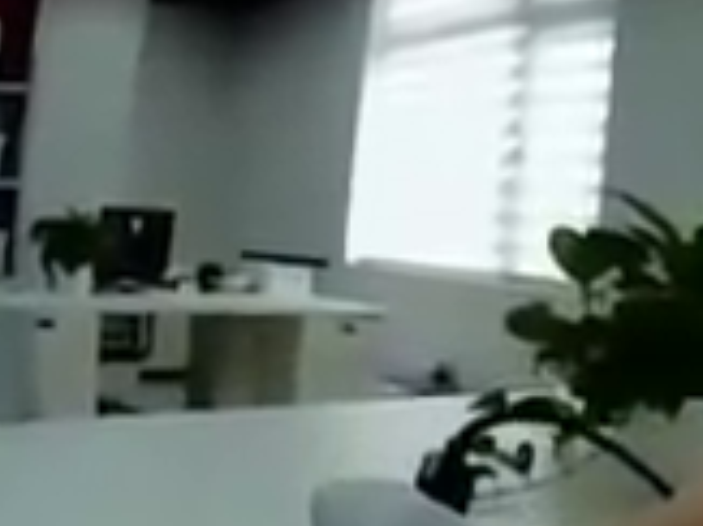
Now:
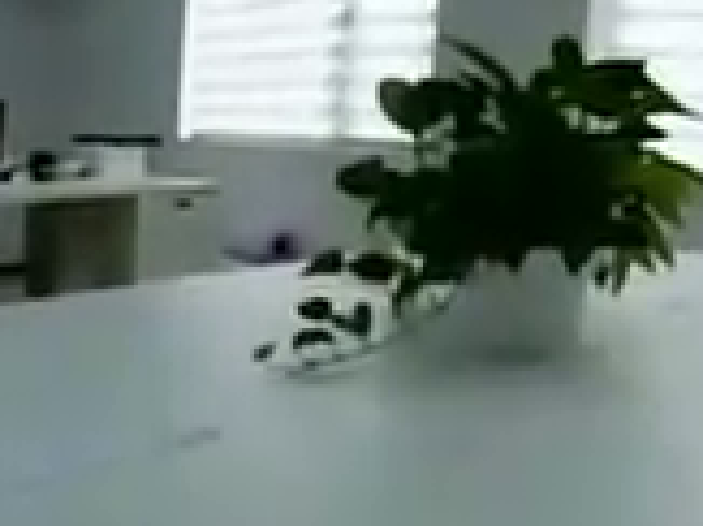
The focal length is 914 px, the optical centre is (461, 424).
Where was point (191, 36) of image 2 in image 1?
[362, 163]
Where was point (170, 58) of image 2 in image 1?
[340, 183]
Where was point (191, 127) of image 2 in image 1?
[359, 253]
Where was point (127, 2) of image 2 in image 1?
[299, 123]
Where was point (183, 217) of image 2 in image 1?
[347, 342]
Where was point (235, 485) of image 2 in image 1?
out of view
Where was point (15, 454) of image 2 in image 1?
out of view
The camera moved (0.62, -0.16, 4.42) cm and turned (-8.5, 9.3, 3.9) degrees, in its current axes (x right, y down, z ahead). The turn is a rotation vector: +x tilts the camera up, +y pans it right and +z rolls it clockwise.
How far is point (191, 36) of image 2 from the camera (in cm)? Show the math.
Same point in image 1: (362, 163)
Lens distortion: too large to triangulate
Depth by eye ≈ 425.6 cm
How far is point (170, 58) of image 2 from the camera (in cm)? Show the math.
Same point in image 1: (340, 183)
Lens distortion: too large to triangulate
Depth by eye ≈ 431.4 cm
